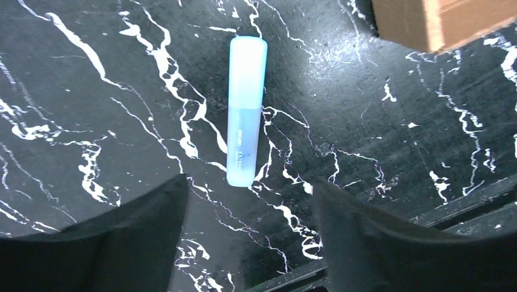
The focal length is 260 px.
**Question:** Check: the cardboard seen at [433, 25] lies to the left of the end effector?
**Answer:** no

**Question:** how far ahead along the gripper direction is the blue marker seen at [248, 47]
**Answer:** approximately 7.3 cm

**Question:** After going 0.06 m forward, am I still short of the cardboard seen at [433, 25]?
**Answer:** no

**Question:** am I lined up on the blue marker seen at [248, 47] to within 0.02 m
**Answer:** no

